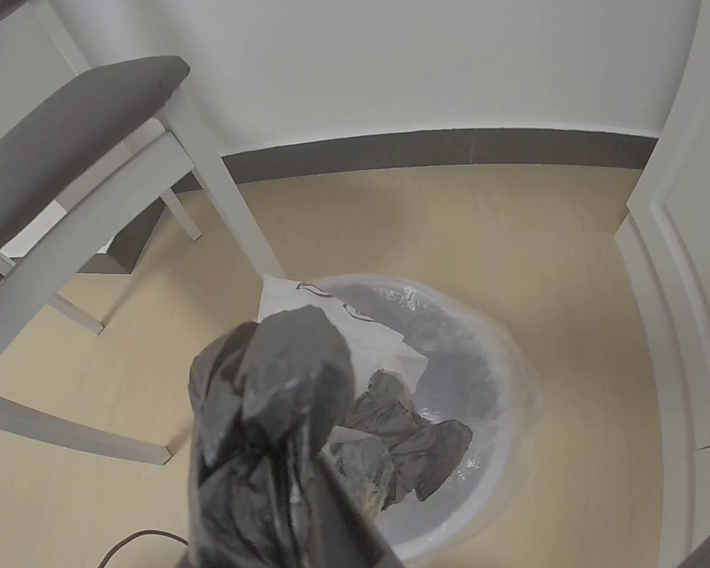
| nearer item, the point at (194, 34) vs the point at (329, 150) | The point at (194, 34). |
| Euclidean the point at (189, 23)–the point at (491, 249) | 70 cm. |
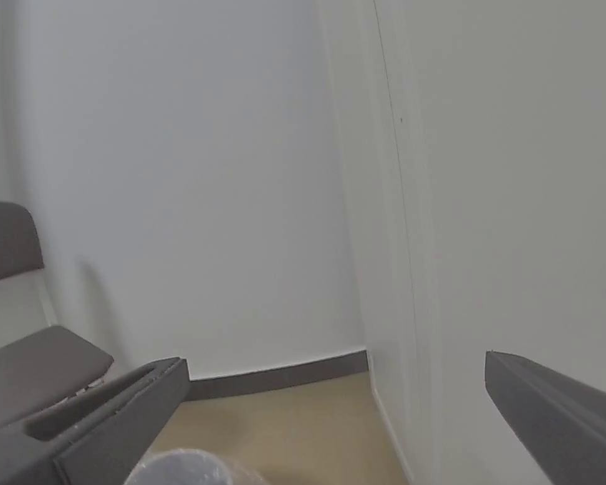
| nearer item, the point at (290, 204) vs the point at (345, 373) | The point at (290, 204). |
| Euclidean the point at (345, 373)–the point at (283, 291) | 38 cm. |
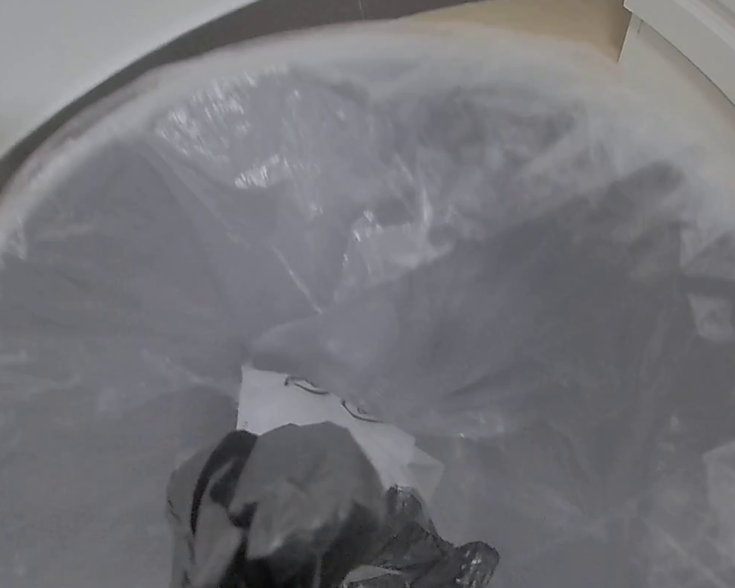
| nearer item, the point at (6, 251) vs the point at (83, 95) | The point at (6, 251). |
| Euclidean the point at (6, 251)–the point at (156, 94) | 6 cm. |
